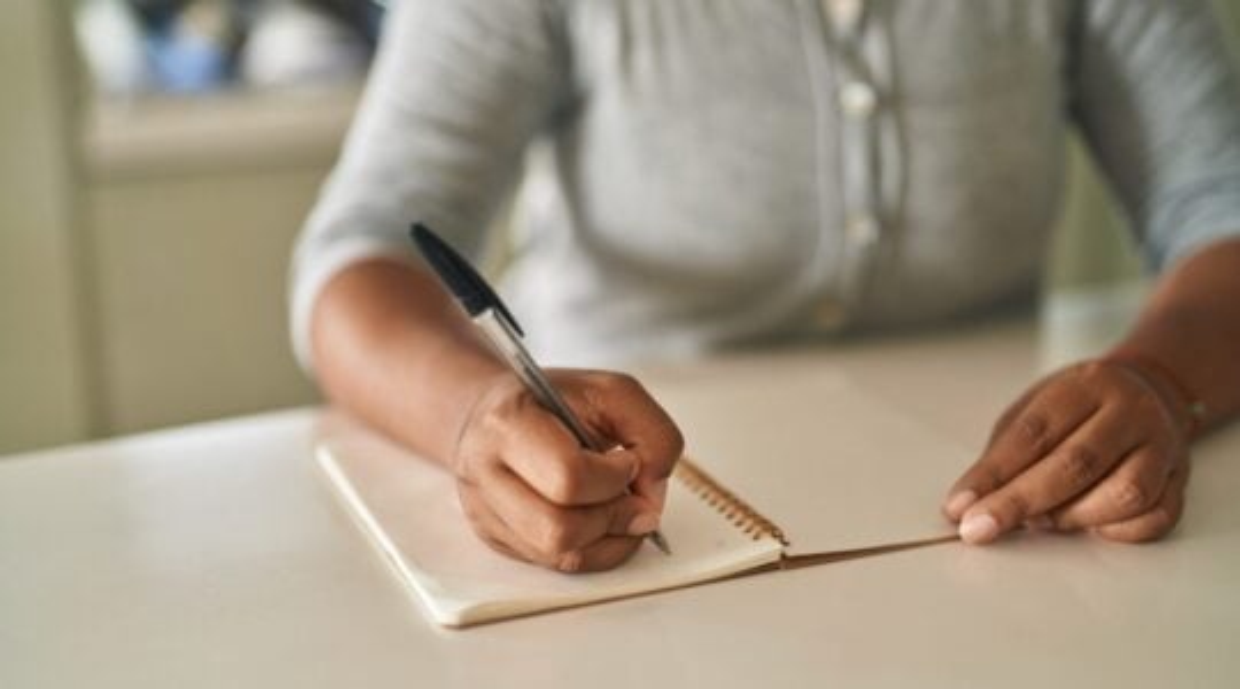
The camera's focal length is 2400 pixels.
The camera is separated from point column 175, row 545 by 86.0 cm.
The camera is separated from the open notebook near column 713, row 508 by 86.2 cm.
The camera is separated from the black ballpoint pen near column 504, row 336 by 82.4 cm.
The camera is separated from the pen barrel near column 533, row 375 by 83.1 cm.
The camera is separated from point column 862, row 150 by 108.7 cm.
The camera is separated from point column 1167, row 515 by 84.9 cm.
